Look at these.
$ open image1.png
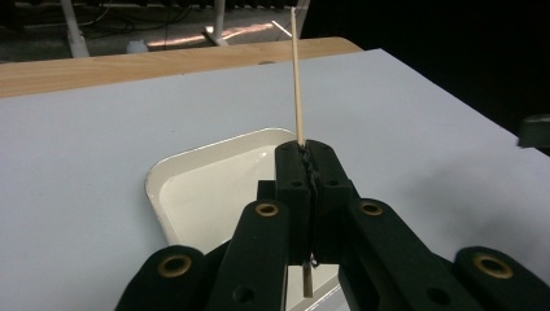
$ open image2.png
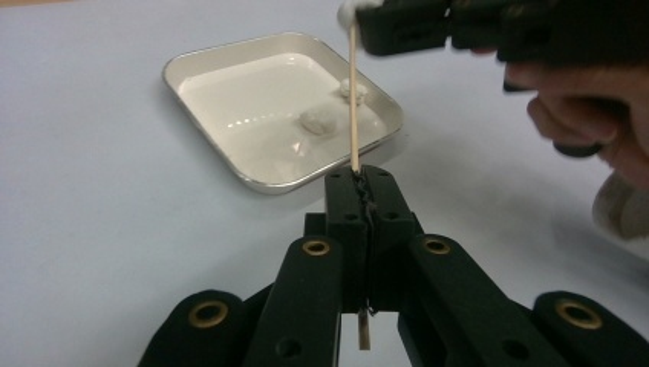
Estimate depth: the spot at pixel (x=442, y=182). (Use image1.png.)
12 in

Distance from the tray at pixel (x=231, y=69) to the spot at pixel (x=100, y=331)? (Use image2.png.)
9 in

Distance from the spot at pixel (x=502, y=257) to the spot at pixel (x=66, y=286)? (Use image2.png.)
10 in

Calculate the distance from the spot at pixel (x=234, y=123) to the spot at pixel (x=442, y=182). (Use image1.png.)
9 in

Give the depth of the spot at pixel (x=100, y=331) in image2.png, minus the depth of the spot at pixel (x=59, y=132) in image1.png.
-4 in

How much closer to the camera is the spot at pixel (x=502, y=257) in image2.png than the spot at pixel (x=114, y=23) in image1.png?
56 in

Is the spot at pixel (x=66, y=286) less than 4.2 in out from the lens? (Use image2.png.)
Nope

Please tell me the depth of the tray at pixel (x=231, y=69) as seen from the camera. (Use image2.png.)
11 in

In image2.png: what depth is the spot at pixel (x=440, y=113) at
12 in

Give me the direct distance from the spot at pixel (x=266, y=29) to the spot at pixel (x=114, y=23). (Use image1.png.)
39 in

